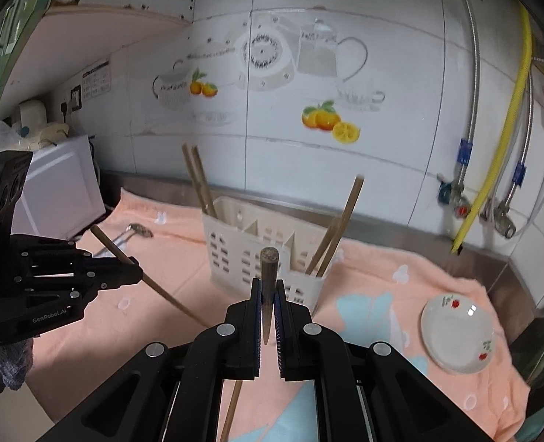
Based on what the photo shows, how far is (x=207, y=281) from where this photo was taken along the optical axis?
1.273 feet

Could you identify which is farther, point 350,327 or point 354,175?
point 354,175

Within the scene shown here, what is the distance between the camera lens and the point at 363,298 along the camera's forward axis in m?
0.377

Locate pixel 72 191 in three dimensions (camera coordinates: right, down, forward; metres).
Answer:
(-0.510, -0.083, 0.411)

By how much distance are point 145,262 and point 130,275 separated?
0.949ft

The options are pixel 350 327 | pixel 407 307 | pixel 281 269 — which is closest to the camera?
pixel 281 269

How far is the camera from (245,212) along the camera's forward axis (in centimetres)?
35.1

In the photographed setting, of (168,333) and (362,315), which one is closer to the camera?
(168,333)

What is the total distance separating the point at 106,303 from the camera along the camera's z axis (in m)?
0.308

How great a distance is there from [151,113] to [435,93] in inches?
22.38

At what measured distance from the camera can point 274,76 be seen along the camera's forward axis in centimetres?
32.7

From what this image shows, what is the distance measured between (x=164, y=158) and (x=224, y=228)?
0.998ft

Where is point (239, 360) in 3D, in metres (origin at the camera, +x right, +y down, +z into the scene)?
(-0.010, 0.046, 0.064)

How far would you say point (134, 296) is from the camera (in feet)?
1.098

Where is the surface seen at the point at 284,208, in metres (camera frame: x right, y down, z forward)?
(0.023, -0.023, 0.420)

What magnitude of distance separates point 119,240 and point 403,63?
25.92 inches

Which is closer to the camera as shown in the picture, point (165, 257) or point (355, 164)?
point (355, 164)

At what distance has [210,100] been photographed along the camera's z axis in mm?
378

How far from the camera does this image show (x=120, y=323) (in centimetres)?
28.2

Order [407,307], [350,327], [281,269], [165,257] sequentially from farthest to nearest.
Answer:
[165,257] > [407,307] > [350,327] > [281,269]

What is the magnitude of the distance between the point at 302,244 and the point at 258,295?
22.6 cm

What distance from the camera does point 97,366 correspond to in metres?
0.206

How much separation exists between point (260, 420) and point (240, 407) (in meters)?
0.030
